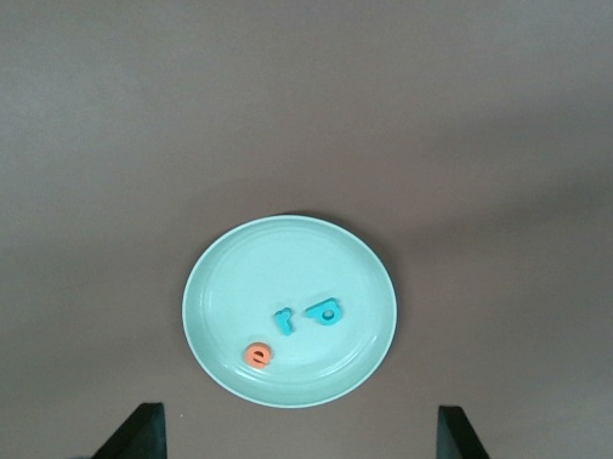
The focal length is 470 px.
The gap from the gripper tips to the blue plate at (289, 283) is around 288 millimetres.
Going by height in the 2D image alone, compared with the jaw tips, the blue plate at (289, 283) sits higher.
